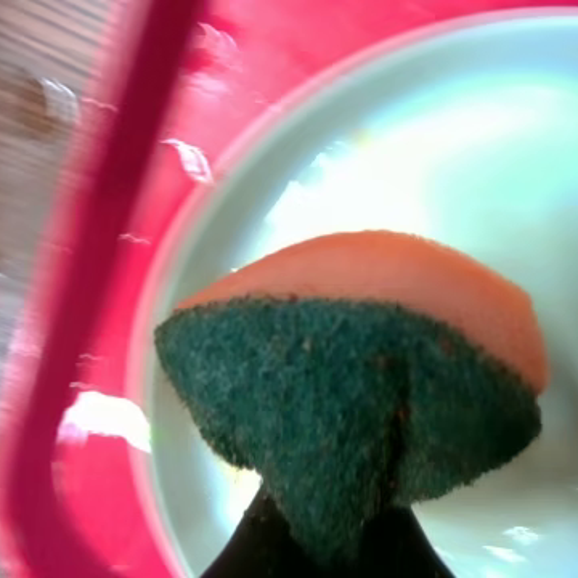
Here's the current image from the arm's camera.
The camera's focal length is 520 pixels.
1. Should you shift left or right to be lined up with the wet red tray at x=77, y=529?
Left.
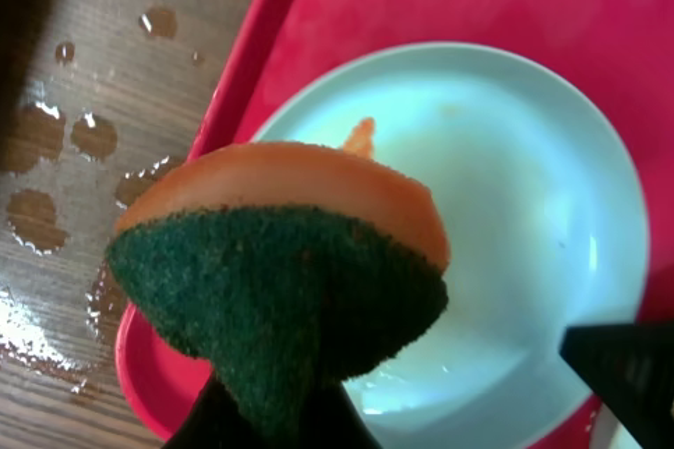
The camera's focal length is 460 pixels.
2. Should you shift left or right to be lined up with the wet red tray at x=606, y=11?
Right.
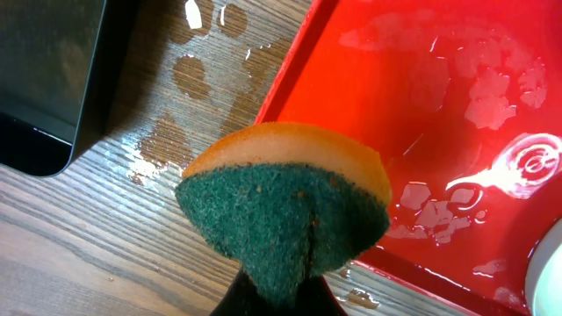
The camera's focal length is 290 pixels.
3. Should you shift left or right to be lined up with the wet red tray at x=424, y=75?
Right.
